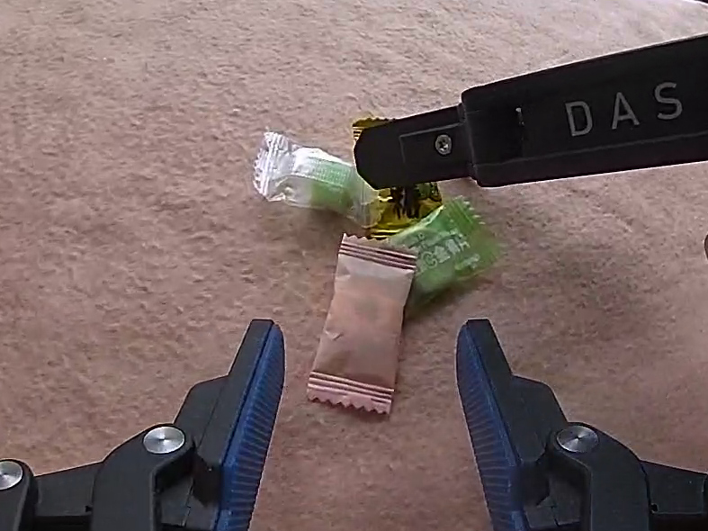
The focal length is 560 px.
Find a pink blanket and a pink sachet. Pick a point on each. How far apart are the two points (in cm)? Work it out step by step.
Pink blanket: pixel (54, 246), depth ≈ 14.2 cm
Pink sachet: pixel (354, 367), depth ≈ 13.9 cm
Gap in the image plane ≈ 9.2 cm
Depth gap = 14.2 − 13.9 = 0.3 cm
Straight-line distance = √(gap in the image plane² + depth gap²) = √(9.2² + 0.3²) = 9.2 cm
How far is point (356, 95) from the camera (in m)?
0.211
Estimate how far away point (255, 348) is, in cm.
10.7
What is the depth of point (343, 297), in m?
0.147
